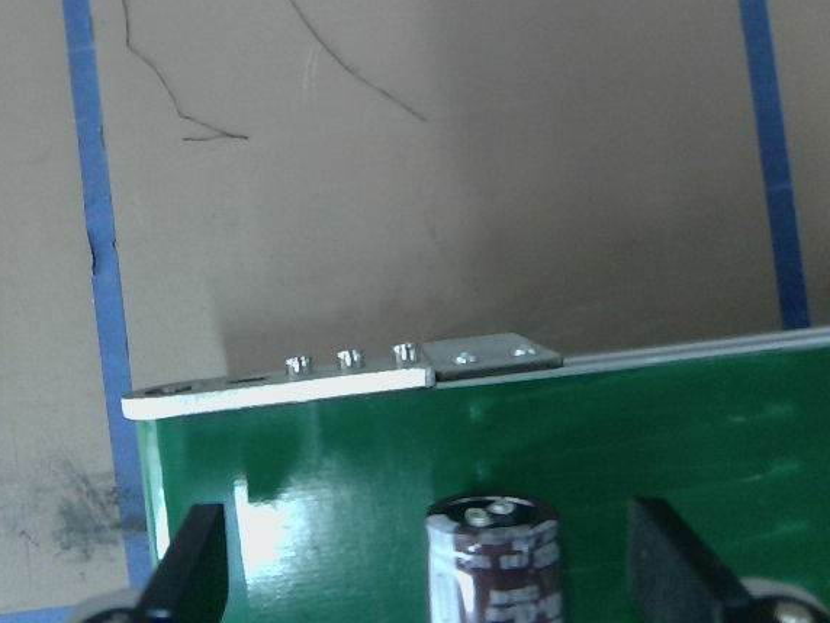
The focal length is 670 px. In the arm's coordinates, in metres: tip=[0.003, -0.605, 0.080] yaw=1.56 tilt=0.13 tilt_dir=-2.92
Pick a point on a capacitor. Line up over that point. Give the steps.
Capacitor: pixel (495, 561)
Spot straight below the gripper: (419, 501)
Offset right in the picture ≈ 0.018 m
Offset up in the picture ≈ -0.011 m
Picture right, in the arm's axes = (cos(yaw), sin(yaw)) = (cos(1.56), sin(1.56)) = (0.011, 1.000)
Picture up, in the arm's axes = (-sin(yaw), cos(yaw)) = (-1.000, 0.011)
Move = offset right × picture right + offset up × picture up = 0.018 × (0.011, 1.000) + (-0.011) × (-1.000, 0.011) = (0.011, 0.018) m
Goal = tip + move = (0.003, -0.605) + (0.011, 0.018) = (0.014, -0.587) m
Distance to move = √(0.011² + 0.018²) = 0.021 m
Lined up already (within 0.02 m)? 0.021 ≥ 0.02, so no
